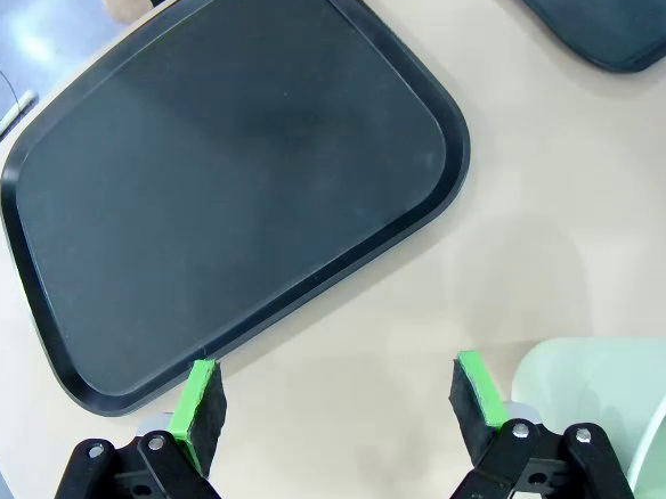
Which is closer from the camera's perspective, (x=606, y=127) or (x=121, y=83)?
(x=606, y=127)

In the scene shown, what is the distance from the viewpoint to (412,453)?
23.6 cm

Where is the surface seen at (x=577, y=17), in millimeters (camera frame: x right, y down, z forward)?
(200, -191, 258)

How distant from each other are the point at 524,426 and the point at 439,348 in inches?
6.05

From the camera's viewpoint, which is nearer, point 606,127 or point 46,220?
point 606,127

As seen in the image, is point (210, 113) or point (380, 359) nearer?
point (380, 359)

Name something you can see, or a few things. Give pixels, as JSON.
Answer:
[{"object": "pale green tumbler", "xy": [612, 416]}]

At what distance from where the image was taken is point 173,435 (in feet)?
0.31

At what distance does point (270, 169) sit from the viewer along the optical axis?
10.51 inches

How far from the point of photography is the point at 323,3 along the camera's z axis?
11.07 inches

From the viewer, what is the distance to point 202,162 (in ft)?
0.90

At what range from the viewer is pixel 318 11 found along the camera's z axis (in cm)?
28.1

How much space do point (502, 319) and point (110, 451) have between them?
0.738 ft

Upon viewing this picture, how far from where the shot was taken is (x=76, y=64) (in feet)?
4.50

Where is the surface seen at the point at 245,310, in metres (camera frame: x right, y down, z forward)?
(-0.055, 0.039, 0.257)

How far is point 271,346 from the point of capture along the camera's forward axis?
25.5cm

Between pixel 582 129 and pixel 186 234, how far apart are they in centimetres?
28.8

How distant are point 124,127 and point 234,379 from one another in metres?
0.21
